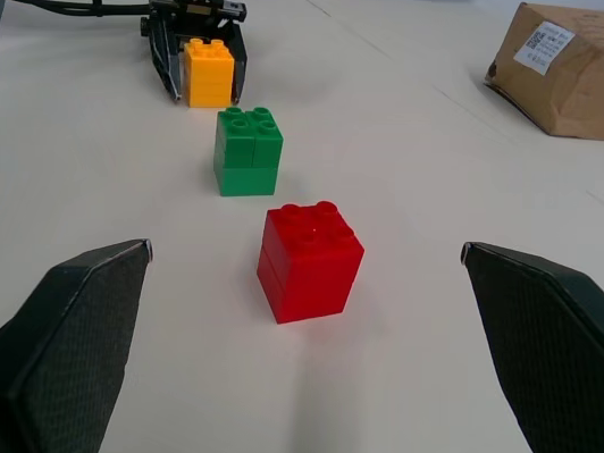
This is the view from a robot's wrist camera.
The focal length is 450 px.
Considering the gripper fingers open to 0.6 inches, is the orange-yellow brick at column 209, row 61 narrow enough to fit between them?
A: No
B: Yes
A
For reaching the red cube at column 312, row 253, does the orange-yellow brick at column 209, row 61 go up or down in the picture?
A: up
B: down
B
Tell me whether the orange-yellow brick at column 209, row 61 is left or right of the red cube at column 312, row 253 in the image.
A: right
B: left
B
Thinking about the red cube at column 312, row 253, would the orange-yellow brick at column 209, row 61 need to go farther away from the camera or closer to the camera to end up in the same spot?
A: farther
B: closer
B
